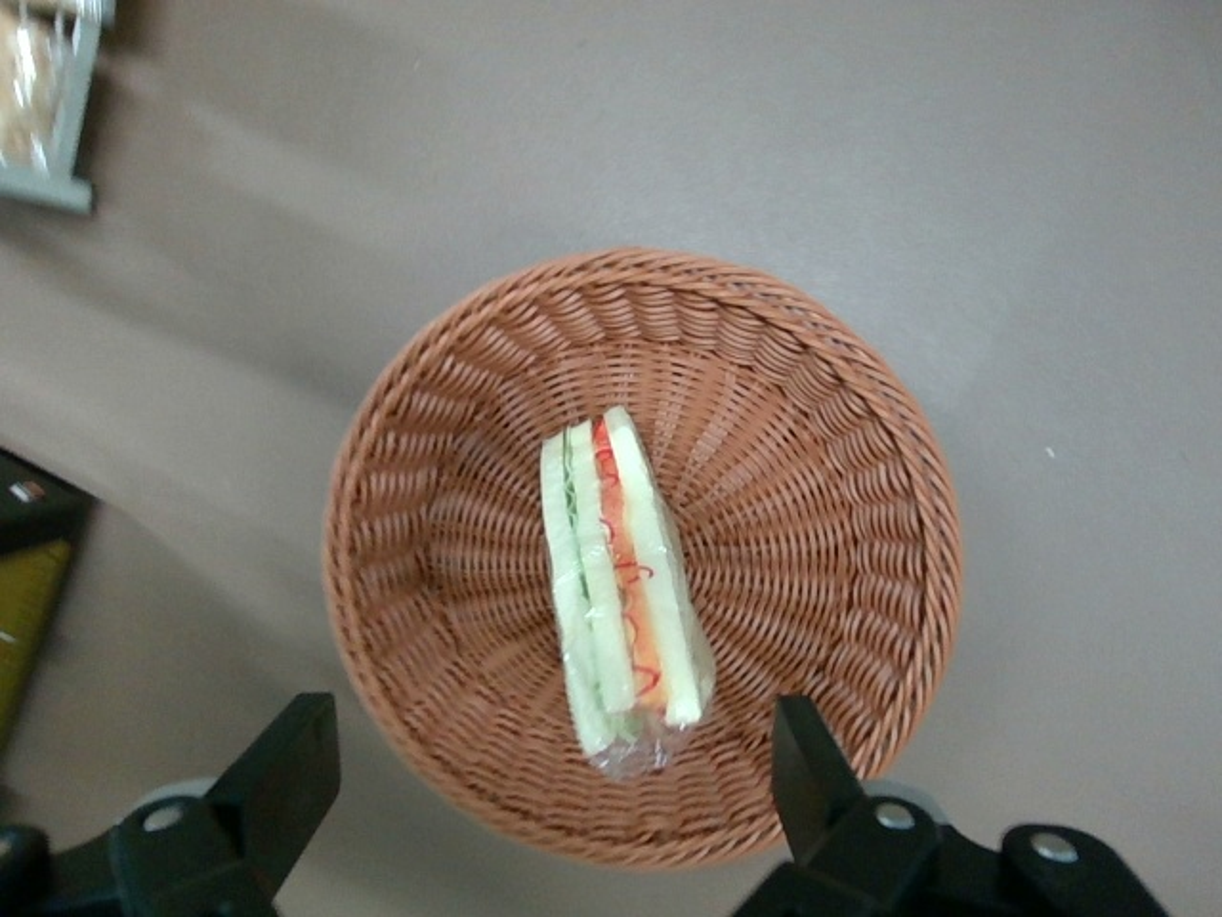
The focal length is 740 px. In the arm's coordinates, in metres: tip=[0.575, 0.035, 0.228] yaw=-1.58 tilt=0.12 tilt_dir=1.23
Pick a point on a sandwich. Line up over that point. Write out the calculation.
Sandwich: at (617, 587)
Where the gripper would land: (623, 551)
Error right in the picture ≈ -0.001 m
Error up in the picture ≈ -0.013 m
Picture right, in the arm's axes = (cos(yaw), sin(yaw)) = (cos(-1.58), sin(-1.58)) = (-0.009, -1.000)
Picture up, in the arm's axes = (-sin(yaw), cos(yaw)) = (1.000, -0.009)
Move = error right × picture right + error up × picture up = -0.001 × (-0.009, -1.000) + (-0.013) × (1.000, -0.009) = (-0.013, 0.001) m
Target = tip + move = (0.575, 0.035) + (-0.013, 0.001) = (0.562, 0.036) m
Length of the move = √((-0.013)² + 0.001²) = 0.013 m
Lined up already (within 0.02 m)? 0.013 < 0.02, so yes
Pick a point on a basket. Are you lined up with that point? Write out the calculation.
Basket: at (783, 554)
Where the gripper would land: (623, 551)
Error right in the picture ≈ 0.073 m
Error up in the picture ≈ -0.019 m
Picture right, in the arm's axes = (cos(yaw), sin(yaw)) = (cos(-1.58), sin(-1.58)) = (-0.009, -1.000)
Picture up, in the arm's axes = (-sin(yaw), cos(yaw)) = (1.000, -0.009)
Move = error right × picture right + error up × picture up = 0.073 × (-0.009, -1.000) + (-0.019) × (1.000, -0.009) = (-0.020, -0.073) m
Target = tip + move = (0.575, 0.035) + (-0.020, -0.073) = (0.555, -0.038) m
Length of the move = √((-0.020)² + (-0.073)²) = 0.076 m
Lined up (within 0.02 m)? 0.076 ≥ 0.02, so no
